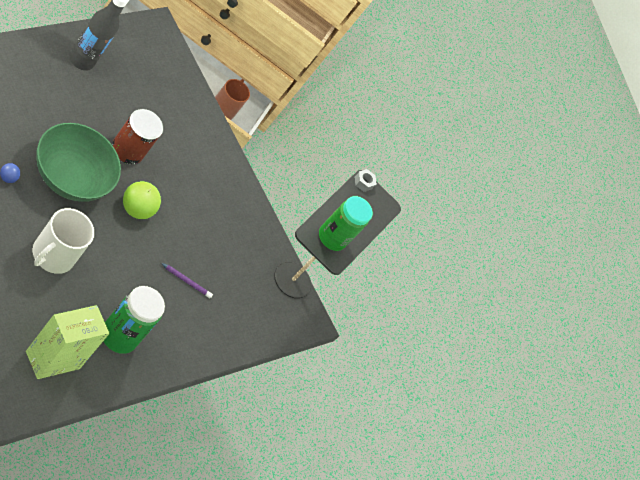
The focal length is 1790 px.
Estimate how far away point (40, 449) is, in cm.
404.6
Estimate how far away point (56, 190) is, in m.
3.602
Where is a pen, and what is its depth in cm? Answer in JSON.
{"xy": [187, 280], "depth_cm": 369.4}
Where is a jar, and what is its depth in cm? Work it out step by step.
Location: (133, 319)
Edge pixels: (118, 306), (147, 332)
Size in pixels = sqrt((147 - 118)^2 + (332 - 306)^2) = 39 px
Actual size: about 7.5 cm
Distance = focal length * actual size / size in pixels = 1790 * 7.5 / 39 = 344.2 cm
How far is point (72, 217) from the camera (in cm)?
354.9
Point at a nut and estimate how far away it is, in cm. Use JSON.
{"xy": [367, 177], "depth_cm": 371.1}
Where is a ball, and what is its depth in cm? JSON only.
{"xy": [10, 173], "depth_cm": 358.7}
